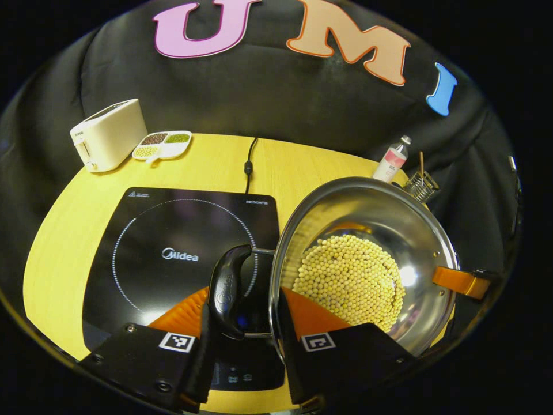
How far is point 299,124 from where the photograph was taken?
0.485 meters

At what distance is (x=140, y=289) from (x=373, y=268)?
0.929 ft

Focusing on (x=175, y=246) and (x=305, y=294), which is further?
(x=175, y=246)

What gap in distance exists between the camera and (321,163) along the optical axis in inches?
19.50

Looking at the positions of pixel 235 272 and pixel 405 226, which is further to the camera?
pixel 405 226

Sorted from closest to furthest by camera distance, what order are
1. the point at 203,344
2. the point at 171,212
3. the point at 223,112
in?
the point at 203,344, the point at 171,212, the point at 223,112

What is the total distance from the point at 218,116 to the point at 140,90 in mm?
274

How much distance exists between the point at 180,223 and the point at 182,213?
20 millimetres

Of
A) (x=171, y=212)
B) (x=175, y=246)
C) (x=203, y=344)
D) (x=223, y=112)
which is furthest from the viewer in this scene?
(x=223, y=112)

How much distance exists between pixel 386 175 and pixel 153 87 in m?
0.715

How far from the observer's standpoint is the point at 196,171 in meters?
0.370

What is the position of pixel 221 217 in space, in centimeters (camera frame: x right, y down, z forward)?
(-7.8, 1.6, 25.2)

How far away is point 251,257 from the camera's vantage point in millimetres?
221

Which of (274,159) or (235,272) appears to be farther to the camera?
(274,159)

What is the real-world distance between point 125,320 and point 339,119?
0.671m

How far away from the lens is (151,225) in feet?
0.693

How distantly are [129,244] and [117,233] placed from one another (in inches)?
1.32

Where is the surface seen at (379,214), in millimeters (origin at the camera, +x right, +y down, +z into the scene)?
(135, 10, 213)

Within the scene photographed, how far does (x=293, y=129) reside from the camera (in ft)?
1.642

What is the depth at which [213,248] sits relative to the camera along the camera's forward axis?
0.217 m

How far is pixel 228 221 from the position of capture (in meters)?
0.251

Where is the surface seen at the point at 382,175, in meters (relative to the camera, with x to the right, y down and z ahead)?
(0.305, -0.103, 0.458)

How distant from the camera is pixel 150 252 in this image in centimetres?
18.6
